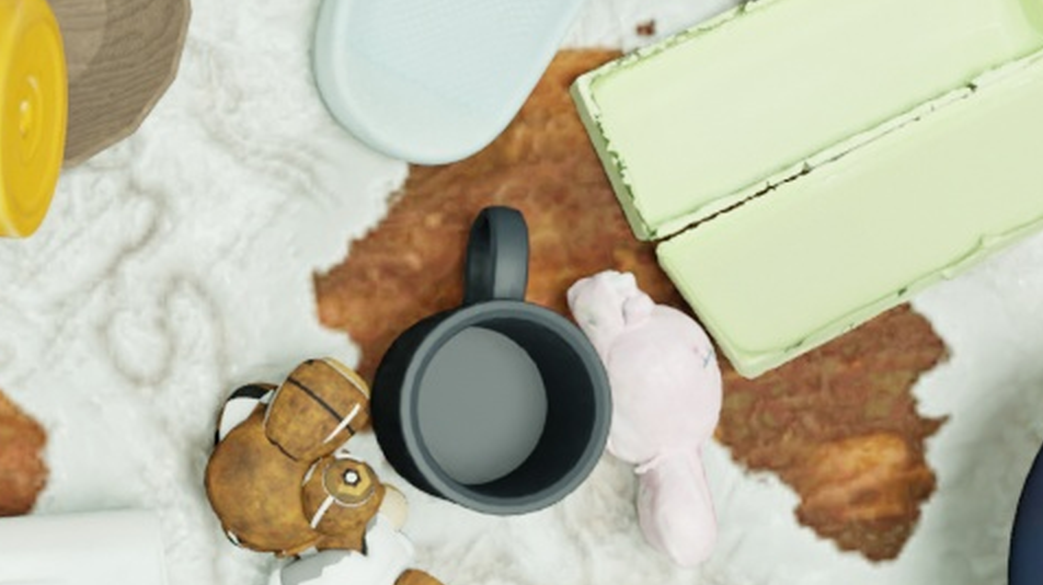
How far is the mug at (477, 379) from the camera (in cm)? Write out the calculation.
Endpoints: (491, 207), (491, 514)
Actual size: about 10.6 cm
Apparent size = 514 - 207 = 307 px
Focal length: about 2010 px
Depth = focal length * actual size / apparent size = 2010 * 10.6 / 307 = 69.4 cm
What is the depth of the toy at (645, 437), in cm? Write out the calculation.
Endpoints: (618, 271), (699, 565)
Actual size: about 10.9 cm
Apparent size = sqrt((699 - 618)^2 + (565 - 271)^2) = 305 px
Depth = focal length * actual size / apparent size = 2010 * 10.9 / 305 = 71.8 cm
